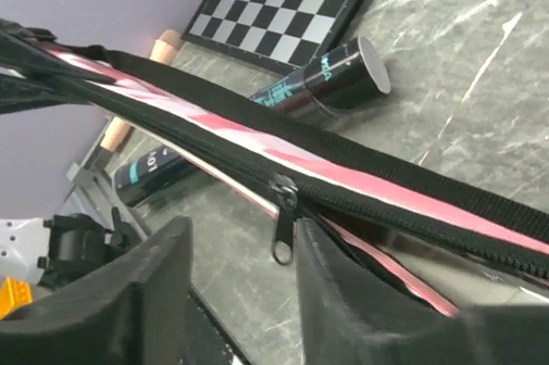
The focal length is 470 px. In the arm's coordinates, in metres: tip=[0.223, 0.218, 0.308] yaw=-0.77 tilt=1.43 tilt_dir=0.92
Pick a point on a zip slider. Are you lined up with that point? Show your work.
Zip slider: pixel (282, 187)
Spot straight below the gripper: (505, 345)
Gap right in the picture ≈ 0.005 m (measured in the arm's xy plane; from this camera angle, the point appears left of the landing spot)
Gap up in the picture ≈ 0.018 m
Picture right, in the arm's axes = (cos(yaw), sin(yaw)) = (cos(-0.77), sin(-0.77)) = (0.718, -0.696)
Picture up, in the arm's axes = (-sin(yaw), cos(yaw)) = (0.696, 0.718)
Move = gap right × picture right + gap up × picture up = 0.005 × (0.718, -0.696) + 0.018 × (0.696, 0.718) = (0.016, 0.009) m
New position = tip + move = (0.223, 0.218) + (0.016, 0.009) = (0.239, 0.227) m
Length of the move = √(0.016² + 0.009²) = 0.018 m
Lined up (within 0.02 m)? 0.018 < 0.02, so yes
